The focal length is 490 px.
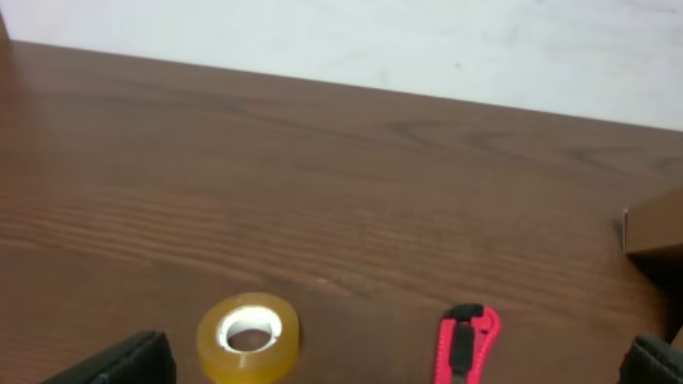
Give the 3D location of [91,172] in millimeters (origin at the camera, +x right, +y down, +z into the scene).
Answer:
(-214, -17, 443)

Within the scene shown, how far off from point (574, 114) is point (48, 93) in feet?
2.00

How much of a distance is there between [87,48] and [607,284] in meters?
0.68

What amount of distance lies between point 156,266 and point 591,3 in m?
0.49

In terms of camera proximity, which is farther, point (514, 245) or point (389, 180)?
point (389, 180)

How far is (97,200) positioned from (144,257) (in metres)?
0.09

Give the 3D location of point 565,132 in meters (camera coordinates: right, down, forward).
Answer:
(0.263, -0.070, 0.544)

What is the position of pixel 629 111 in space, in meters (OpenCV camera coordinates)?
(0.349, -0.098, 0.550)

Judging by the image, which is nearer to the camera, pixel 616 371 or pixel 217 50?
pixel 616 371

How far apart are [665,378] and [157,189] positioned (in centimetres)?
40.9

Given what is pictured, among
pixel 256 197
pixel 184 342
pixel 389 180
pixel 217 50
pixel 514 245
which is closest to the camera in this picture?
pixel 184 342

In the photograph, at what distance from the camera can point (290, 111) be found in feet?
1.83

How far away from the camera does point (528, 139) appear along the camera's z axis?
52.3 centimetres

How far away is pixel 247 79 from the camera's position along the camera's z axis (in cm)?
62.4

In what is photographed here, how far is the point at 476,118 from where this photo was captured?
1.836ft

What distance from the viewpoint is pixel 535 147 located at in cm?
51.0

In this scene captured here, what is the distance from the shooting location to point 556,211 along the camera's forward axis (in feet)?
1.36

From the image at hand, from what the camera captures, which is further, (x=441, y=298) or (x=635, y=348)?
(x=441, y=298)

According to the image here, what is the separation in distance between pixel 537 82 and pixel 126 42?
1.728 ft

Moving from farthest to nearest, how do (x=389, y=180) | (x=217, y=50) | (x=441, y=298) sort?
(x=217, y=50)
(x=389, y=180)
(x=441, y=298)

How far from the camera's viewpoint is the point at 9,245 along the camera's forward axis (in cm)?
36.5

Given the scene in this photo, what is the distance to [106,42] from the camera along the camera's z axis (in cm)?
66.9

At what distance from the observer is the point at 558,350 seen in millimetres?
293
